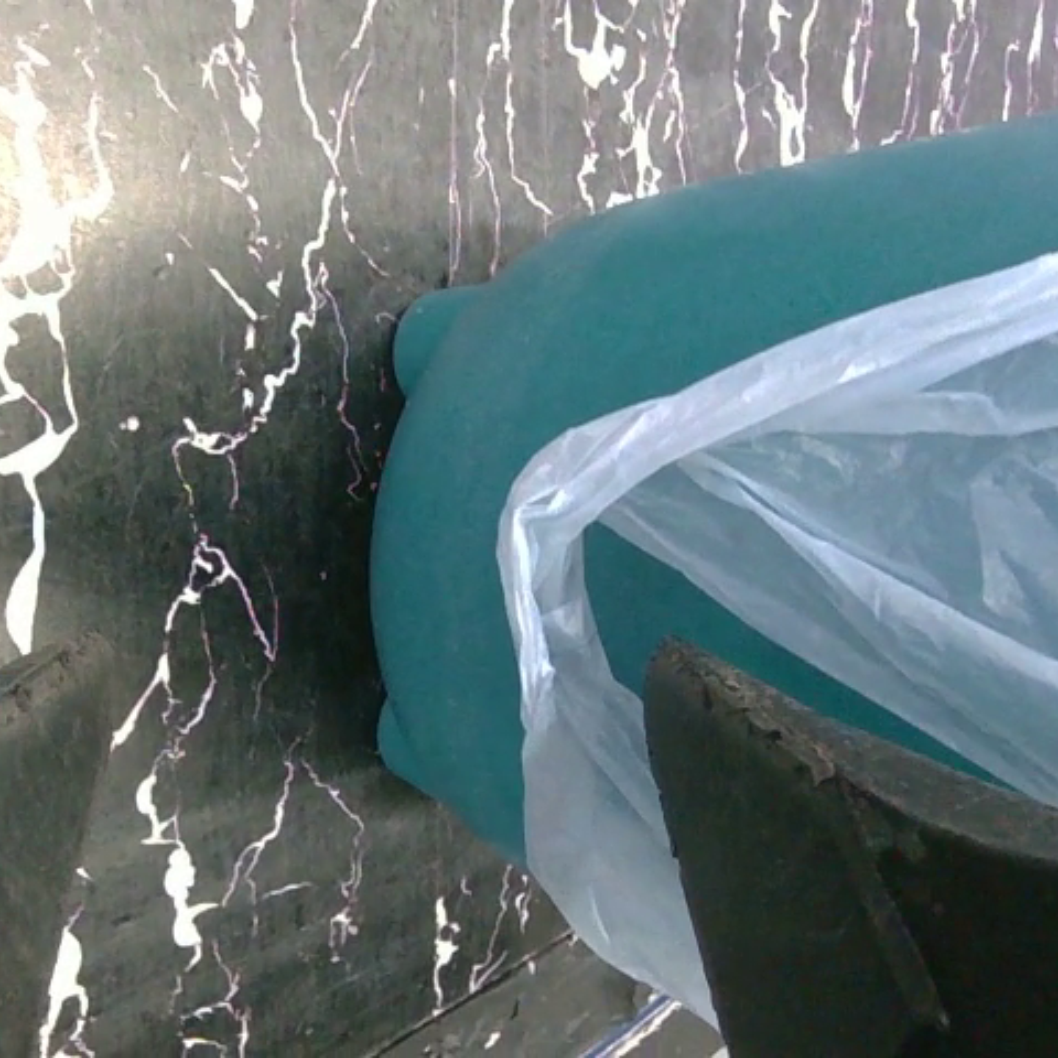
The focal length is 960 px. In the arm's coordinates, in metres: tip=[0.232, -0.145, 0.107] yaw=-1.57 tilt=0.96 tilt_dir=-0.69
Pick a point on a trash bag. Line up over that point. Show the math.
Trash bag: at (995, 490)
Spot straight below the gripper: (100, 554)
Gap right in the picture: about 0.050 m
Gap up in the picture: about 0.028 m
Picture right, in the arm's axes = (cos(yaw), sin(yaw)) = (cos(-1.57), sin(-1.57)) = (0.001, -1.000)
Picture up, in the arm's axes = (-sin(yaw), cos(yaw)) = (1.000, 0.001)
Move = gap right * picture right + gap up * picture up = 0.050 * (0.001, -1.000) + 0.028 * (1.000, 0.001) = (0.028, -0.050) m
Goal = tip + move = (0.232, -0.145) + (0.028, -0.050) = (0.260, -0.195) m
Length of the move = sqrt(0.028^2 + (-0.050)^2) = 0.057 m
Already lined up (within 0.02 m)? 0.057 >= 0.02, so no
